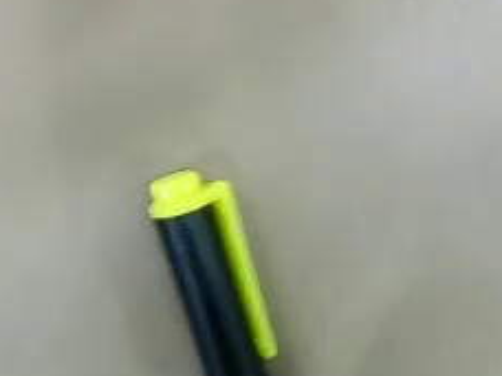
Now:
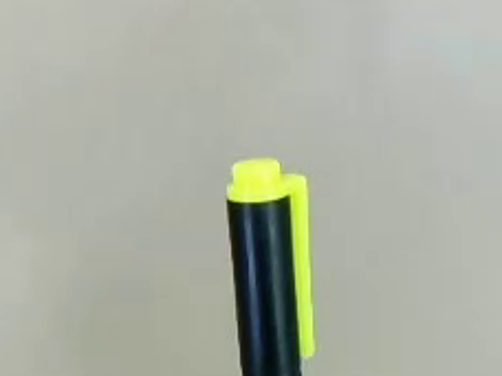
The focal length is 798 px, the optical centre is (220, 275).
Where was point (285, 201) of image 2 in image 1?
moved
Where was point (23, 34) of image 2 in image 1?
out of view
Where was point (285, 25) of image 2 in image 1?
[411, 266]
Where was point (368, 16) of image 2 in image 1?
out of view
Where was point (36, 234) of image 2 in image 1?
out of view
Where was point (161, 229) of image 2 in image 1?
out of view
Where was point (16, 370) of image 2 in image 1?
out of view
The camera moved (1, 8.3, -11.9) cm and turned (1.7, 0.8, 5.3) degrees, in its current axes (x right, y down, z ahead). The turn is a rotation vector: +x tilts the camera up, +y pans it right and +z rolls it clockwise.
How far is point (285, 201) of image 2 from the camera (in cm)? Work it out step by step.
In image 1: it moved, so can't triangulate
Depth ~ 11.7 cm
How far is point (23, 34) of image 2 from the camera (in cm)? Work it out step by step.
In image 1: out of view, so can't triangulate
Depth ~ 25.9 cm
